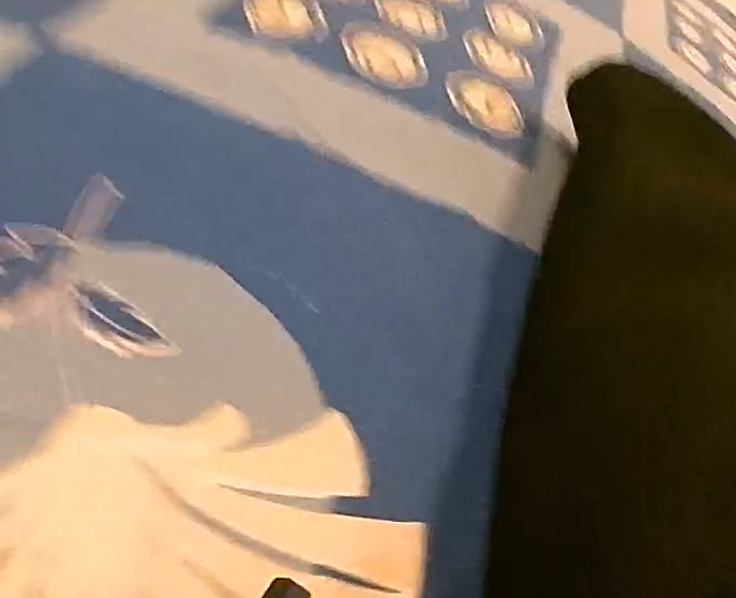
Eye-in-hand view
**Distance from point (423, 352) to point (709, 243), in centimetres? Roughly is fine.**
I'd say 9 centimetres.

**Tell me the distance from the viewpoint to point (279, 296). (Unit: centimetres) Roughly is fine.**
Depth: 17 centimetres.

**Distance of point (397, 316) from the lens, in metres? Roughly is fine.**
Around 0.18 metres.

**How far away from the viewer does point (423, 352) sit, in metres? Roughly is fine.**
Maybe 0.18 metres.

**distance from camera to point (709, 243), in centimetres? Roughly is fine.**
I'd estimate 17 centimetres.

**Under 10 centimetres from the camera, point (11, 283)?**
No.

